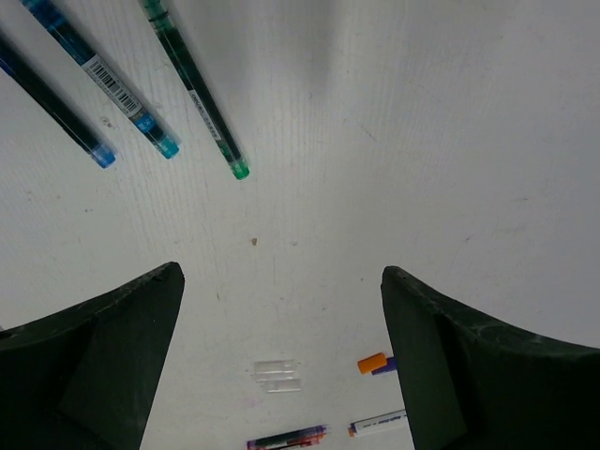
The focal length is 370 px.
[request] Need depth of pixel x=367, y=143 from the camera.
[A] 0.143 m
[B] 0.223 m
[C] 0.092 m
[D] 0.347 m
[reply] [B] 0.223 m
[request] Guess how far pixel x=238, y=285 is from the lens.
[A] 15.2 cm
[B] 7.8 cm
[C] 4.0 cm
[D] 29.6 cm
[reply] [D] 29.6 cm
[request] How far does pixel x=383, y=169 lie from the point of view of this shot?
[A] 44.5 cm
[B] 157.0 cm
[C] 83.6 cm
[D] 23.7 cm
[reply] [D] 23.7 cm
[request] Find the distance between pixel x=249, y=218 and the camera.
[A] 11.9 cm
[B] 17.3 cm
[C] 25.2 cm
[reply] [C] 25.2 cm
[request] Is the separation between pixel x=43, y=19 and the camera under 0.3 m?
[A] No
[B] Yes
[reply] [B] Yes
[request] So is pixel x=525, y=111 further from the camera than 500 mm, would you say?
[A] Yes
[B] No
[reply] [B] No
